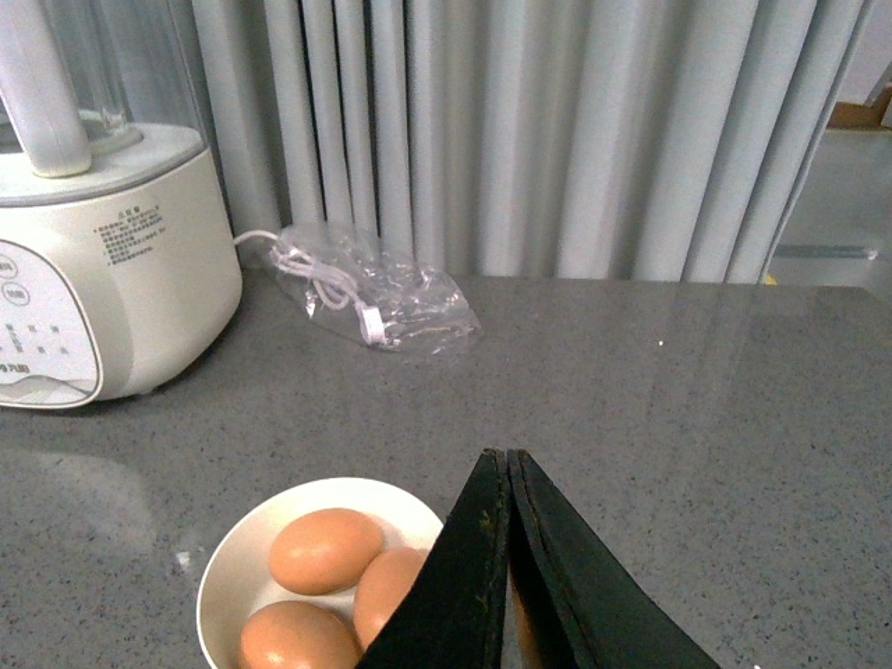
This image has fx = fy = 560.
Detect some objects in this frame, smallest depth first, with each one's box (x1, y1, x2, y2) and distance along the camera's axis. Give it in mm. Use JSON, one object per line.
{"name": "brown egg", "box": [238, 601, 360, 669], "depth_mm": 235}
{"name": "brown egg", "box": [353, 546, 428, 649], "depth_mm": 258}
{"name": "white bowl", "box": [197, 478, 442, 669], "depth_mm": 269}
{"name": "brown egg", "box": [269, 509, 383, 595], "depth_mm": 275}
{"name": "white kitchen appliance", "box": [0, 0, 241, 408], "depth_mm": 364}
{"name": "clear plastic bag", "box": [269, 224, 482, 354], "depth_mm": 531}
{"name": "white power cord", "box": [234, 230, 386, 346], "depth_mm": 535}
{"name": "white curtain", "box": [192, 0, 871, 283], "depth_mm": 581}

